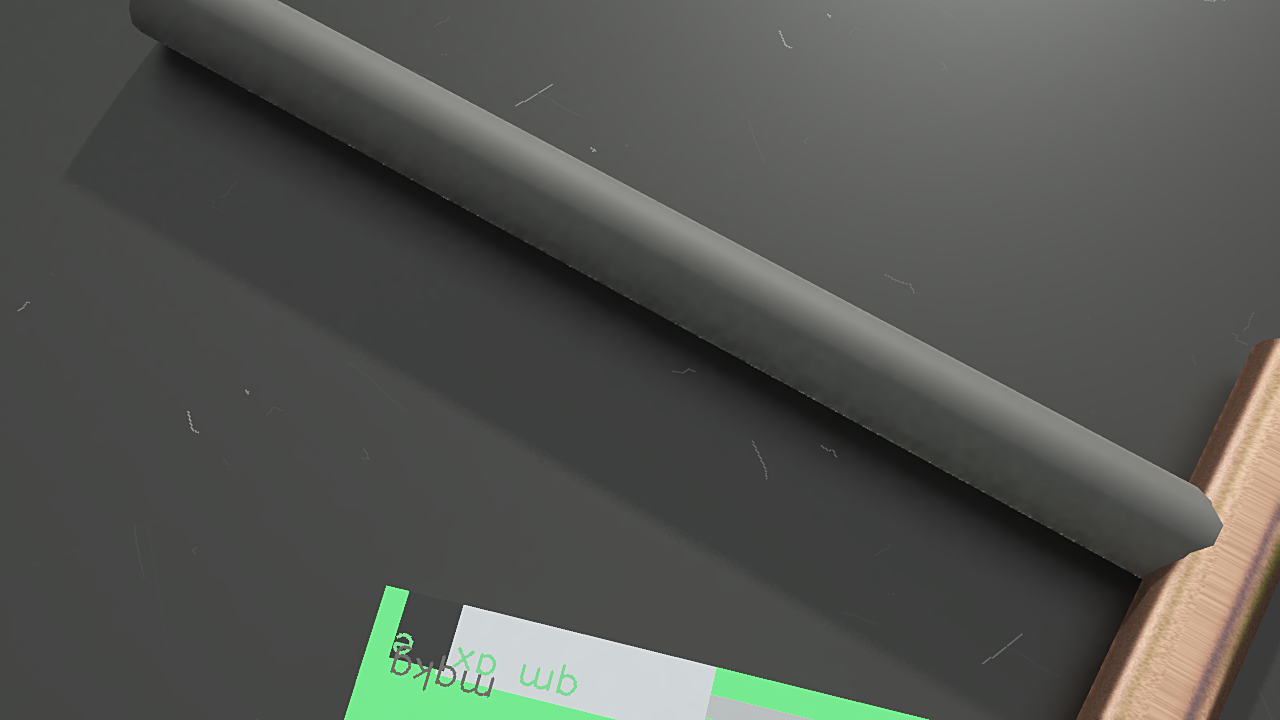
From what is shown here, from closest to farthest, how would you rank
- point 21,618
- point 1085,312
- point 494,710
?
point 494,710
point 21,618
point 1085,312

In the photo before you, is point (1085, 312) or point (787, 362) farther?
point (1085, 312)

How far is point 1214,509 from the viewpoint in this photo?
1.090 ft

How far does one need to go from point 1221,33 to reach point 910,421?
16.1 cm

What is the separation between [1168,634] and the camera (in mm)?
320

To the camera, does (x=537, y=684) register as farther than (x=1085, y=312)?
No

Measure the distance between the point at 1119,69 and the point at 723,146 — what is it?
0.372 feet

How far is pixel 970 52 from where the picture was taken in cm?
40.8

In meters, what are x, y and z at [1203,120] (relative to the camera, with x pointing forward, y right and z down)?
(0.400, 0.154, -0.066)

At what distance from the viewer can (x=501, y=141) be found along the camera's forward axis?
0.366 metres

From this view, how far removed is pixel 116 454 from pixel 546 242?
0.118 metres

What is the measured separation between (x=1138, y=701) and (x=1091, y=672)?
0.090 feet

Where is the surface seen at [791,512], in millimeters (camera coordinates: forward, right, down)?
(356, 37, 37)

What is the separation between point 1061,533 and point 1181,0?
6.64 inches

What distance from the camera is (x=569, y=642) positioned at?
1.076ft

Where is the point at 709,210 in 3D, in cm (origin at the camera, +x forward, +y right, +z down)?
(38.8, 1.8, -4.0)

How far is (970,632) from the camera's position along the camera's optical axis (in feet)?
1.132

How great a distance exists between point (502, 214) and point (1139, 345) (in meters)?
0.166

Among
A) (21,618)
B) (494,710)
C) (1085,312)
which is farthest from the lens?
(1085,312)

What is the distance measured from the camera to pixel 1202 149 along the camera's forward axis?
396 mm

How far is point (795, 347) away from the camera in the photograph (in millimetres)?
348

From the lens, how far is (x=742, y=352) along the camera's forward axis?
356mm

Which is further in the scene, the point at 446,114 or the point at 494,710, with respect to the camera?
the point at 446,114
